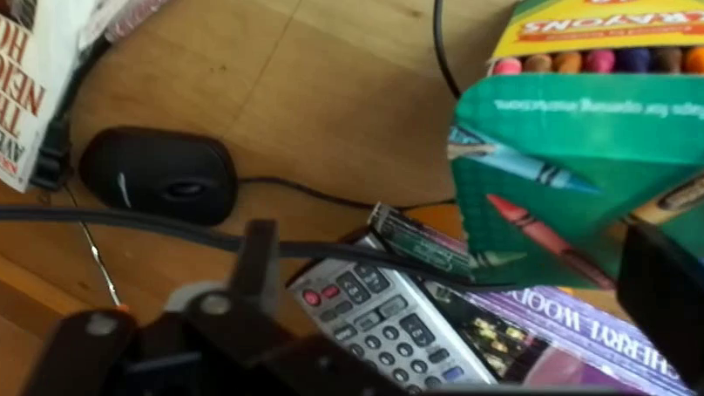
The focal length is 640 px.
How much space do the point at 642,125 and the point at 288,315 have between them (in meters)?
0.29

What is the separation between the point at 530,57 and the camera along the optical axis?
0.20m

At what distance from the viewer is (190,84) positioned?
351mm

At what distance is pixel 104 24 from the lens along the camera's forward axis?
1.037 feet

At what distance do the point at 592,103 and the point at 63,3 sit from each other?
0.935 ft

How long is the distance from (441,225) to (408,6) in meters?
0.11

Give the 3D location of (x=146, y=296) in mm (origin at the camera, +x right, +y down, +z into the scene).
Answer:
(-146, 70, 452)

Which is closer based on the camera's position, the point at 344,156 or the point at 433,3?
the point at 433,3

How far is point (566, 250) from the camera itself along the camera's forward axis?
17.8 centimetres

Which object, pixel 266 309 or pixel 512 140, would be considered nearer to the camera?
pixel 266 309

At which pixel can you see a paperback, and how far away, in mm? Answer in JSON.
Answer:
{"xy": [0, 24], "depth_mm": 349}

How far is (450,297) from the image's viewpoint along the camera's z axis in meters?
0.26

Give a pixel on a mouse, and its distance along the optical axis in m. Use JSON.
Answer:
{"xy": [157, 174], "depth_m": 0.355}

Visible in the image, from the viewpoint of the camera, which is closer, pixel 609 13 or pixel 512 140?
pixel 512 140

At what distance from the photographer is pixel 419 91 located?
309 millimetres

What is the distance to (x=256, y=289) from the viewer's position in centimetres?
12.6

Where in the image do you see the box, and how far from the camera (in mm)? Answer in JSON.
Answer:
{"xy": [622, 24], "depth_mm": 212}

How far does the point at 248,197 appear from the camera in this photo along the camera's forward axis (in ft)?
1.24

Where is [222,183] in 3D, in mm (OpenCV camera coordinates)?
(-73, -8, 359)

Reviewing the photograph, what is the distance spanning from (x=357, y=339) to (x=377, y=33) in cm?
14.2
